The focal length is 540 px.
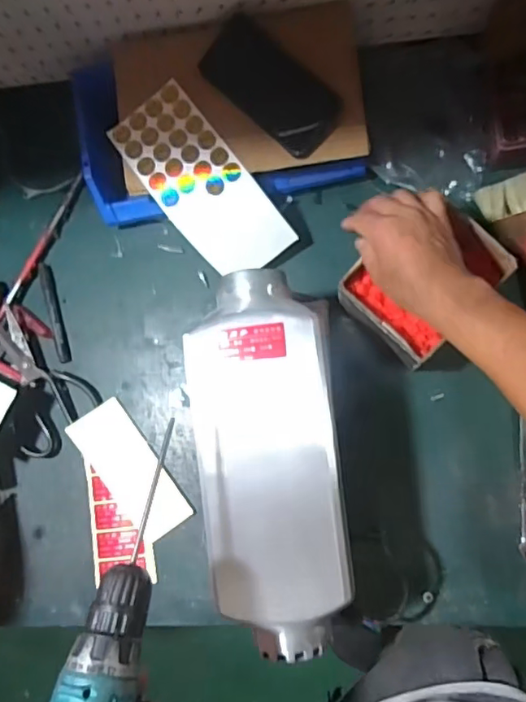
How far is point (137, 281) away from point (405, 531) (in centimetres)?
48.6

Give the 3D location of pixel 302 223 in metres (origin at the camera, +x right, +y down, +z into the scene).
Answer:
(0.054, -0.164, 0.731)

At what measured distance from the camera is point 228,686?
4.319ft

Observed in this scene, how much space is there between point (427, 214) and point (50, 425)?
1.773 ft

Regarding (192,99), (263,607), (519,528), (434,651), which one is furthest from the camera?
(192,99)

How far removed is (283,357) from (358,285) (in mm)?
173

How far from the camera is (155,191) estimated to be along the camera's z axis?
67.6 centimetres

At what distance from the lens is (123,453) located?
727 mm

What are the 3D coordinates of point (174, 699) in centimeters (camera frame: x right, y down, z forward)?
(-22.8, 89.5, 130.4)

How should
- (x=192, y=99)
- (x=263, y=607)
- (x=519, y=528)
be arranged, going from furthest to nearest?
1. (x=192, y=99)
2. (x=519, y=528)
3. (x=263, y=607)

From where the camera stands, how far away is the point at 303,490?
496 mm

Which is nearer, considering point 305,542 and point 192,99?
point 305,542

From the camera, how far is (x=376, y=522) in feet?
2.160

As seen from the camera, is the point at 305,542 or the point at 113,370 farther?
the point at 113,370

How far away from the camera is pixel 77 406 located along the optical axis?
741 millimetres

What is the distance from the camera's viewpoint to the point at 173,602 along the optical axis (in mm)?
680

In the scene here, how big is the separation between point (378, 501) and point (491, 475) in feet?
0.474

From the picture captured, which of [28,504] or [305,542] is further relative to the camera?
[28,504]

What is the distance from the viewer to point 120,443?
0.727 metres

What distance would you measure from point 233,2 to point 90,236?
0.333 meters

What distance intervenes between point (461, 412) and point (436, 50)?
1.513 feet

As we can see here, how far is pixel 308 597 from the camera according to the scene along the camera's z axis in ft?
1.557

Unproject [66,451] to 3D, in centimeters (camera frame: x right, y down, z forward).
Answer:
(-26.5, 13.9, 73.3)
